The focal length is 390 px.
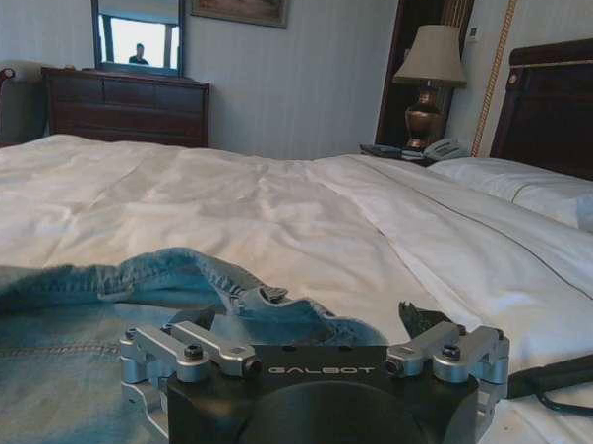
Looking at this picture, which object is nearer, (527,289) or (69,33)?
(527,289)

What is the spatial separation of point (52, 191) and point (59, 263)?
1.048 feet

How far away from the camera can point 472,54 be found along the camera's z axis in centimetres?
231.3

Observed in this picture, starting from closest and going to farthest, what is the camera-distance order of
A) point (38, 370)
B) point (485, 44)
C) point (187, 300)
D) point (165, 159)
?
point (38, 370)
point (187, 300)
point (165, 159)
point (485, 44)

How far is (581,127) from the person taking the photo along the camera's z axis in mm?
1542

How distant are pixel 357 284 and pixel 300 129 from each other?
3150 mm

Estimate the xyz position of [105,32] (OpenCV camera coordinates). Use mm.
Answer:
(-1532, -1522, 3038)

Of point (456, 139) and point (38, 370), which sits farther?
point (456, 139)

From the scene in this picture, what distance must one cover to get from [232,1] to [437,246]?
319.0cm

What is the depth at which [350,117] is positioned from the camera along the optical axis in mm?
3648

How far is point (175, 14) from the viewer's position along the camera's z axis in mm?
3087

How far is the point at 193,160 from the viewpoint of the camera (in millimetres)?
1358

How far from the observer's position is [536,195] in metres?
1.276

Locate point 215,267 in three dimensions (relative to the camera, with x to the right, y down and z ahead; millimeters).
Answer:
(-88, 50, 420)

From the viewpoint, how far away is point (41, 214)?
681 mm

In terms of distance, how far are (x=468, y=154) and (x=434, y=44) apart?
2.156 feet

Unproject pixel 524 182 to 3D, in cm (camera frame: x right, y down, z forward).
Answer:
(80.3, -14.1, 136.1)

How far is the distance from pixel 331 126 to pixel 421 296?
3225mm

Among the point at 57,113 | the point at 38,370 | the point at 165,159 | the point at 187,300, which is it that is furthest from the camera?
the point at 57,113

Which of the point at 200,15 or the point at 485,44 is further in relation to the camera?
the point at 200,15

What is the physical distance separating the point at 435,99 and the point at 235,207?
1.944 metres

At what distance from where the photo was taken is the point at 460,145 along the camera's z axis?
2176 millimetres

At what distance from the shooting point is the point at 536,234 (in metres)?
0.712
